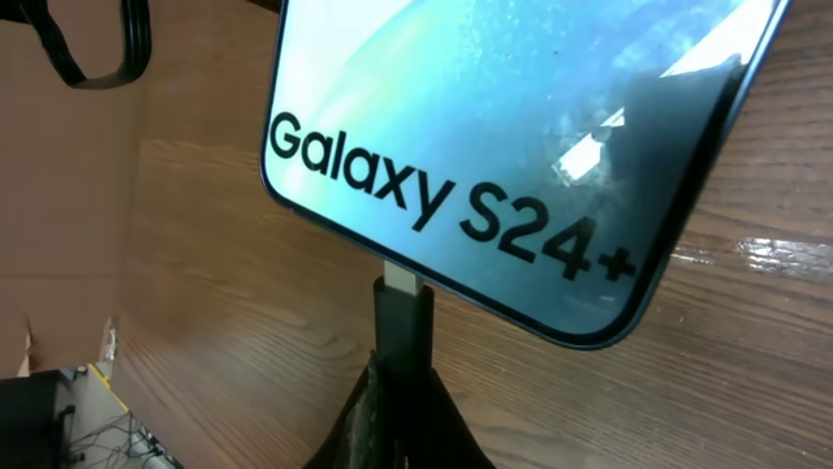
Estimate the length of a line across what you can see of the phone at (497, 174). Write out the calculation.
Physical span ≈ 7.5 cm
Edge pixels: (262, 174), (707, 174)
Apparent span = 707 - 262 = 445 px
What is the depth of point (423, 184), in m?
0.067
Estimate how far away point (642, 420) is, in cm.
25.4
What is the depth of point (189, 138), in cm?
60.1
